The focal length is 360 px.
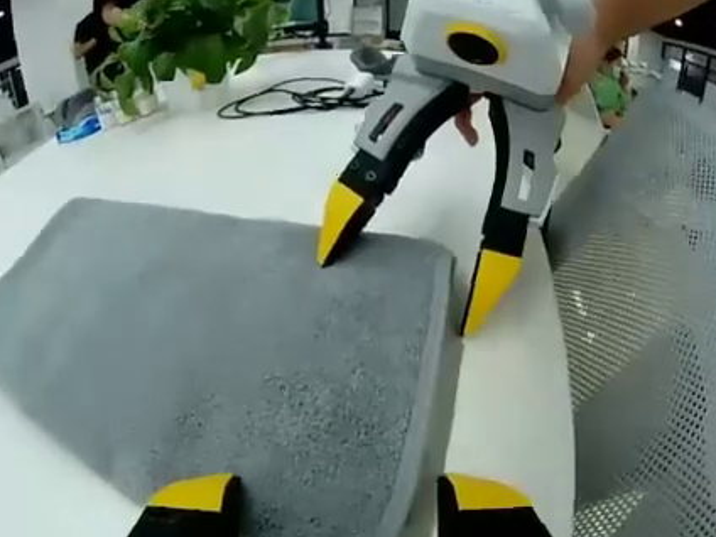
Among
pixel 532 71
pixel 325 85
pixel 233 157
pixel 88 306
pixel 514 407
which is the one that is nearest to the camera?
pixel 532 71

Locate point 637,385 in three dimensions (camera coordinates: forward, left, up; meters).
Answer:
(0.127, -0.136, -0.051)

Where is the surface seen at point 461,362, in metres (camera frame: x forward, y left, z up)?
(0.170, -0.052, -0.046)

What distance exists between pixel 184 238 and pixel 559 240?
0.27m

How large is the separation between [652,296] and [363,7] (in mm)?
6928

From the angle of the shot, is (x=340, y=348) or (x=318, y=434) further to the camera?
(x=340, y=348)

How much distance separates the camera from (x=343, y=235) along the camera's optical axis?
0.20 meters

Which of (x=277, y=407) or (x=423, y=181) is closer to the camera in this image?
(x=277, y=407)

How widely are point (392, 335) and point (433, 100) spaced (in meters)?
0.12

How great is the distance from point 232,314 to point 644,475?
0.691 ft

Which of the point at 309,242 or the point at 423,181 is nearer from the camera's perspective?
the point at 309,242

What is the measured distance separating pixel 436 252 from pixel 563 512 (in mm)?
152

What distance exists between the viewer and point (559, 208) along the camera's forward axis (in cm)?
26.4

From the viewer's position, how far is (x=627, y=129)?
19.3 centimetres

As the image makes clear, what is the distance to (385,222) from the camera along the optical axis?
0.879 ft

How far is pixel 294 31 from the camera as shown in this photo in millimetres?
1519

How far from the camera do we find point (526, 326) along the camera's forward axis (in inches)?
7.42

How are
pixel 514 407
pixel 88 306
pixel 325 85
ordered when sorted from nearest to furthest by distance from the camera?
pixel 514 407
pixel 88 306
pixel 325 85

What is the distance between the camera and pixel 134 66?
0.48 metres

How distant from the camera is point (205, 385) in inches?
5.48

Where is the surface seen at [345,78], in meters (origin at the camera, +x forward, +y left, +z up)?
(0.754, 0.029, 0.447)

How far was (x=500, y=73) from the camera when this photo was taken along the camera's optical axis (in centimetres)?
13.2

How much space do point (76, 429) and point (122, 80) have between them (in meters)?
0.66
